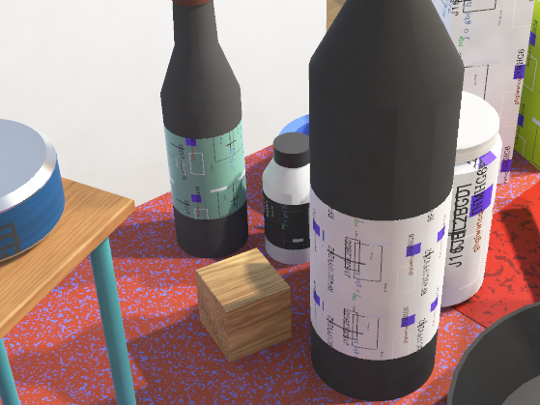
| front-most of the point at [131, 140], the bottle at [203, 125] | the bottle at [203, 125] |
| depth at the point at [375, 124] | 530 millimeters |
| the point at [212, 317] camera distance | 698 millimeters |
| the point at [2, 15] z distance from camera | 1004 millimeters |
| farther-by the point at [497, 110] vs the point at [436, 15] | 278 millimeters |
